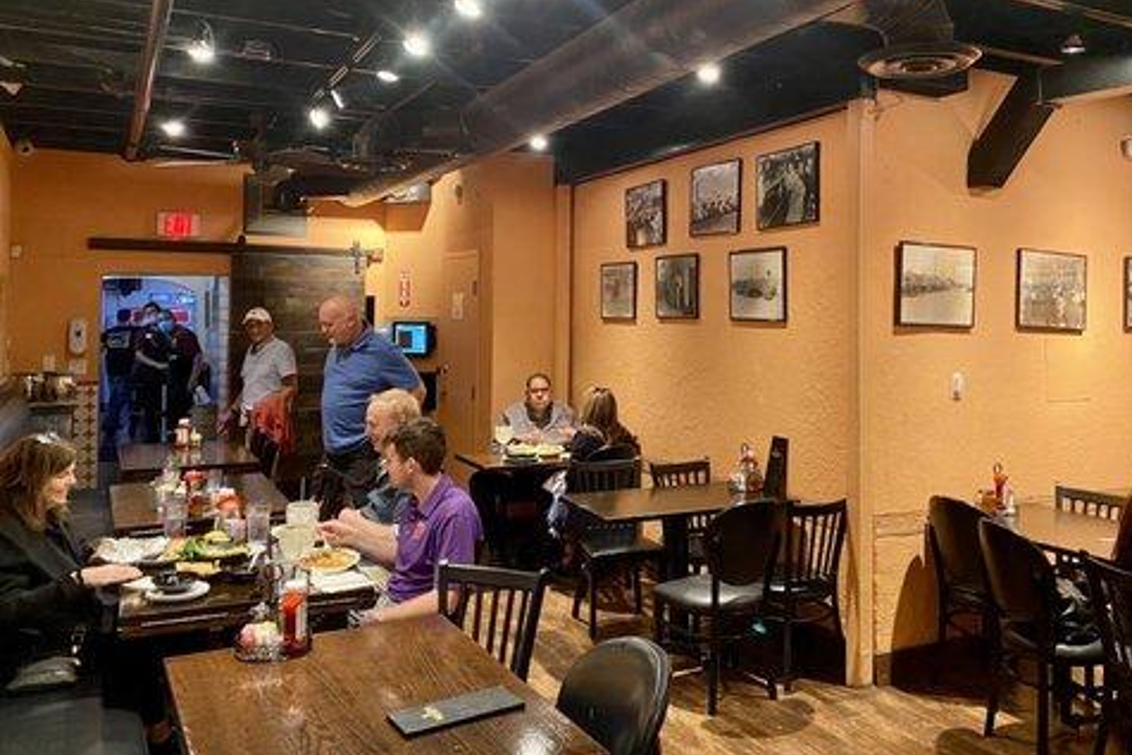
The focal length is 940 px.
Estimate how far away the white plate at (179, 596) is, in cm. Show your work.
Endpoints: (143, 595), (210, 589)
Real size ≈ 20.0 cm
Apparent size = √((210 - 143)² + (595 - 589)²) = 67 px
Depth = focal length · real size / apparent size = 940 · 20.0 / 67 = 280.6 cm
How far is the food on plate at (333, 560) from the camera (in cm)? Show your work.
Endpoints: (301, 559), (359, 559)
Real size ≈ 19.2 cm
Apparent size = 359 - 301 = 58 px
Depth = focal length · real size / apparent size = 940 · 19.2 / 58 = 311.2 cm
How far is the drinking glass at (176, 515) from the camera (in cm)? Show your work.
Endpoints: (174, 492), (174, 538)
Real size ≈ 17.5 cm
Apparent size = 538 - 492 = 46 px
Depth = focal length · real size / apparent size = 940 · 17.5 / 46 = 357.6 cm
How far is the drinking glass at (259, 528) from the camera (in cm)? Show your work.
Endpoints: (258, 504), (258, 547)
Real size ≈ 15.2 cm
Apparent size = 547 - 504 = 43 px
Depth = focal length · real size / apparent size = 940 · 15.2 / 43 = 332.3 cm
